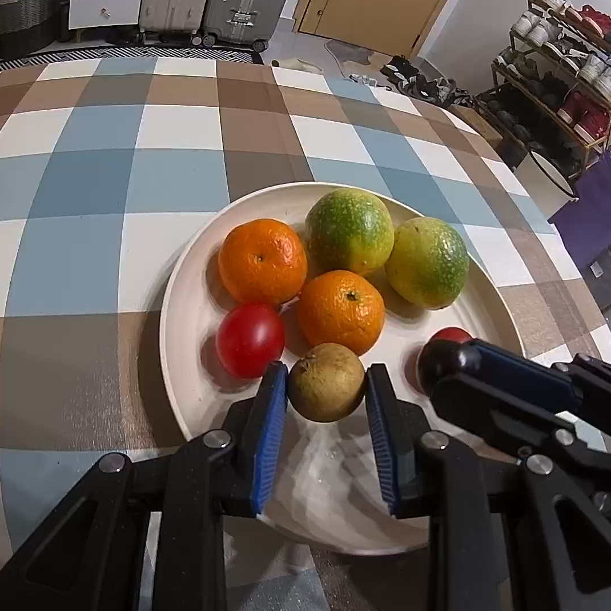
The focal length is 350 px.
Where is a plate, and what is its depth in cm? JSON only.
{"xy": [325, 499], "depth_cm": 12.9}
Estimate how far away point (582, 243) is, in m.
1.145
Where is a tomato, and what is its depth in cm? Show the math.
Pixel: (252, 334)
Edge pixels: (249, 304), (249, 378)
Size in the image = 378 - 304 = 74 px
True size: about 3.0 cm
Depth = focal length * true size / size in the image = 350 * 3.0 / 74 = 14.2 cm
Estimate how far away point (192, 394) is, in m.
0.127
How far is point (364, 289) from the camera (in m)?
0.159
